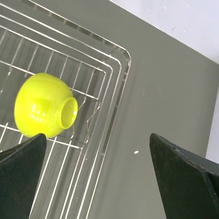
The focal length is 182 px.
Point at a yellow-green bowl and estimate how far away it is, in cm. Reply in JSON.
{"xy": [44, 111], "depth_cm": 26.6}
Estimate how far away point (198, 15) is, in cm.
40.9
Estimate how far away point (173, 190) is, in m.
0.101
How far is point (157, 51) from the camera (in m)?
0.478
